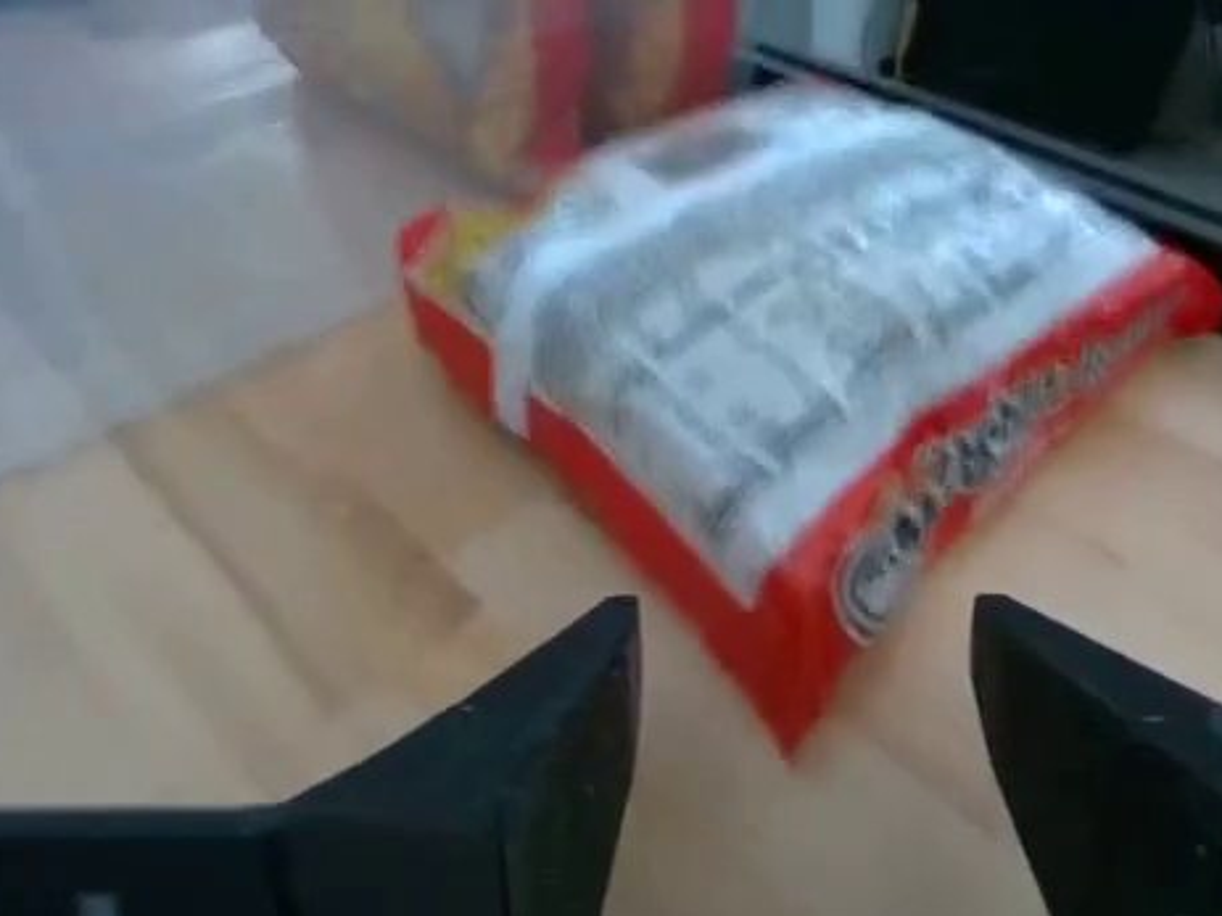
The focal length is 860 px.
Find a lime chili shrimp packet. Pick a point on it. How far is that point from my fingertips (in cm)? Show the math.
Where the fingertips would meet: at (818, 624), depth: about 10.9 cm
Lime chili shrimp packet: at (798, 320), depth: about 13.3 cm
Forward = object depth - fingertip depth = 13.3 - 10.9 = 2.4 cm
Right of the fingertips: about -0.1 cm
Down from the fingertips: about -4.3 cm
Distance = sqrt(forward^2 + right^2 + down^2) = sqrt(2.4^2 + (-0.1)^2 + (-4.3)^2) = 4.9 cm
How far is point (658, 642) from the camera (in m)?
0.133
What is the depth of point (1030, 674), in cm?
8.9
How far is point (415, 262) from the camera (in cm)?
15.2
